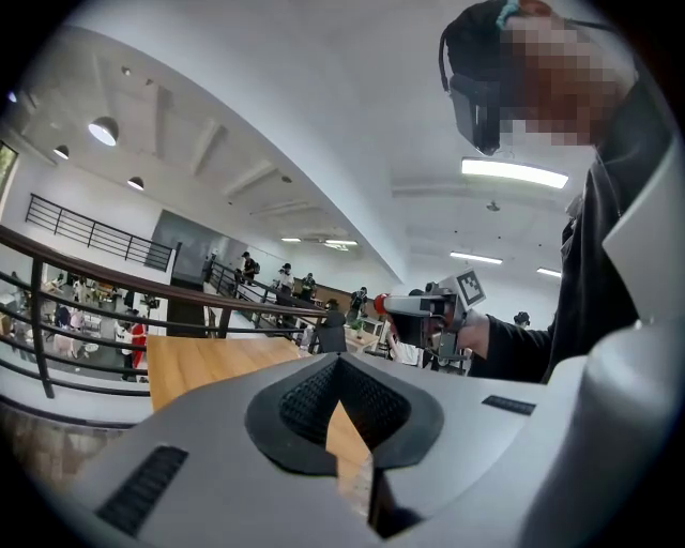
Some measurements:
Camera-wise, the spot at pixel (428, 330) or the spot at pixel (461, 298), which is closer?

the spot at pixel (461, 298)

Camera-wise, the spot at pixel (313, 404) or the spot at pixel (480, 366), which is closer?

the spot at pixel (313, 404)

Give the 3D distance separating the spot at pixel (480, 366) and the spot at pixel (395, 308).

22.6 centimetres

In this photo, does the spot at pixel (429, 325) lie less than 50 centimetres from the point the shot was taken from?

yes

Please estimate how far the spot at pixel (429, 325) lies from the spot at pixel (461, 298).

7.5 centimetres

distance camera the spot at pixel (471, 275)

24.8 centimetres

